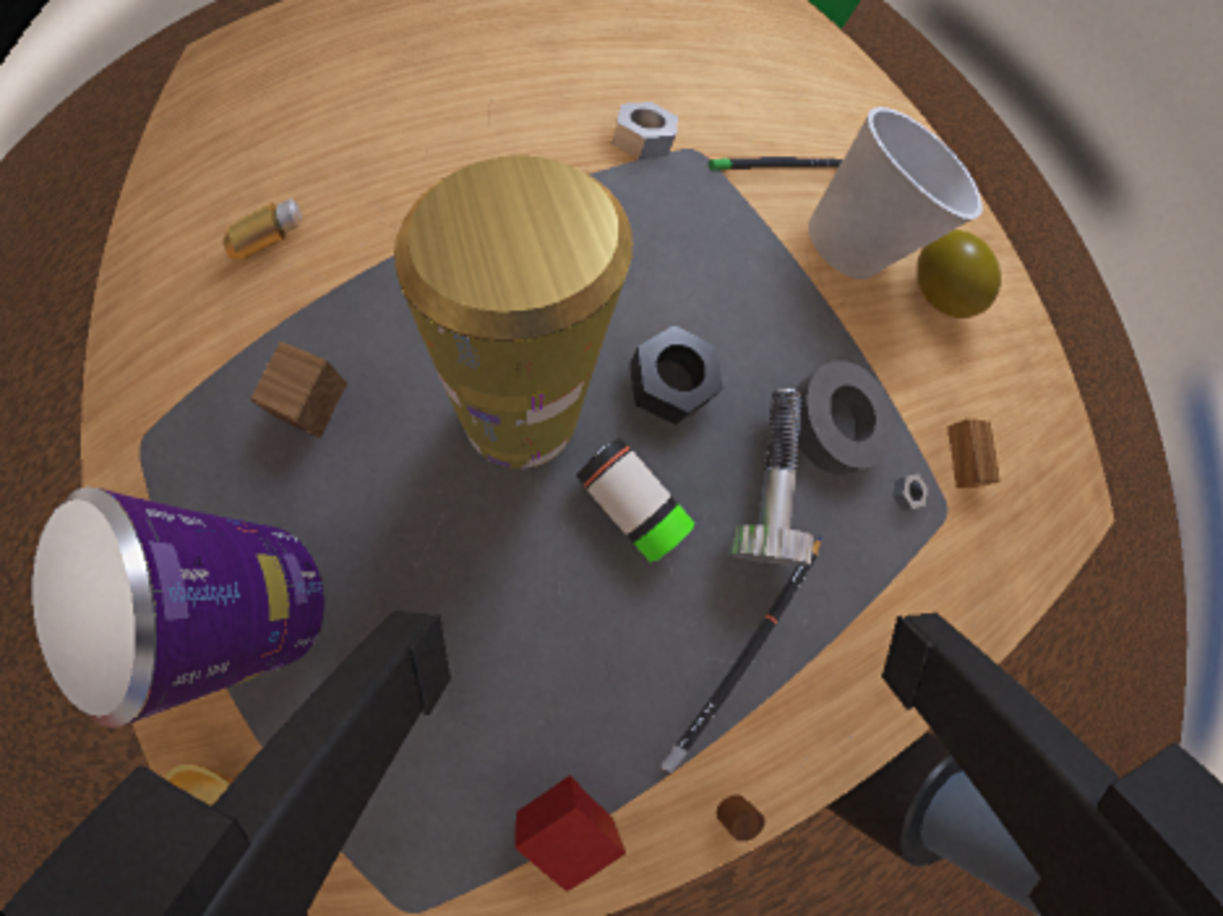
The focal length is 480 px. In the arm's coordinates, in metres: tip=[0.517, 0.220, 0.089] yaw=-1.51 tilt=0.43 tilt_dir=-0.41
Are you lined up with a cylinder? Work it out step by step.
Cylinder: at (739, 818)
Spot straight below the gripper: (604, 613)
Offset right in the image ≈ 0.063 m
Offset up in the image ≈ -0.103 m
Image right, in the arm's axes = (cos(yaw), sin(yaw)) = (cos(-1.51), sin(-1.51)) = (0.061, -0.998)
Image up, in the arm's axes = (-sin(yaw), cos(yaw)) = (0.998, 0.061)
Move = offset right × image right + offset up × image up = 0.063 × (0.061, -0.998) + (-0.103) × (0.998, 0.061) = (-0.099, -0.069) m
New position = tip + move = (0.517, 0.220) + (-0.099, -0.069) = (0.418, 0.151) m
Length of the move = √((-0.099)² + (-0.069)²) = 0.121 m
Lined up (within 0.02 m)? 0.121 ≥ 0.02, so no
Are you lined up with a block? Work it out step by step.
Block: at (567, 833)
Spot straight below the gripper: (604, 613)
Offset right in the image ≈ -0.020 m
Offset up in the image ≈ -0.093 m
Image right, in the arm's axes = (cos(yaw), sin(yaw)) = (cos(-1.51), sin(-1.51)) = (0.061, -0.998)
Image up, in the arm's axes = (-sin(yaw), cos(yaw)) = (0.998, 0.061)
Move = offset right × image right + offset up × image up = -0.020 × (0.061, -0.998) + (-0.093) × (0.998, 0.061) = (-0.094, 0.014) m
New position = tip + move = (0.517, 0.220) + (-0.094, 0.014) = (0.423, 0.234) m
Length of the move = √((-0.094)² + 0.014²) = 0.095 m
Lined up (within 0.02 m)? 0.095 ≥ 0.02, so no
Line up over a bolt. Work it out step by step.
Bolt: at (778, 494)
Spot straight below the gripper: (604, 613)
Offset right in the image ≈ 0.074 m
Offset up in the image ≈ 0.054 m
Image right, in the arm's axes = (cos(yaw), sin(yaw)) = (cos(-1.51), sin(-1.51)) = (0.061, -0.998)
Image up, in the arm's axes = (-sin(yaw), cos(yaw)) = (0.998, 0.061)
Move = offset right × image right + offset up × image up = 0.074 × (0.061, -0.998) + 0.054 × (0.998, 0.061) = (0.058, -0.071) m
New position = tip + move = (0.517, 0.220) + (0.058, -0.071) = (0.575, 0.149) m
Length of the move = √(0.058² + (-0.071)²) = 0.092 m
Lined up already (within 0.02 m)? 0.092 ≥ 0.02, so no
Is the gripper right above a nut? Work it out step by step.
Nut: at (687, 358)
Spot straight below the gripper: (604, 613)
Offset right in the image ≈ 0.037 m
Offset up in the image ≈ 0.122 m
Image right, in the arm's axes = (cos(yaw), sin(yaw)) = (cos(-1.51), sin(-1.51)) = (0.061, -0.998)
Image up, in the arm's axes = (-sin(yaw), cos(yaw)) = (0.998, 0.061)
Move = offset right × image right + offset up × image up = 0.037 × (0.061, -0.998) + 0.122 × (0.998, 0.061) = (0.124, -0.029) m
New position = tip + move = (0.517, 0.220) + (0.124, -0.029) = (0.641, 0.191) m
Length of the move = √(0.124² + (-0.029)²) = 0.127 m
Lined up (within 0.02 m)? 0.127 ≥ 0.02, so no
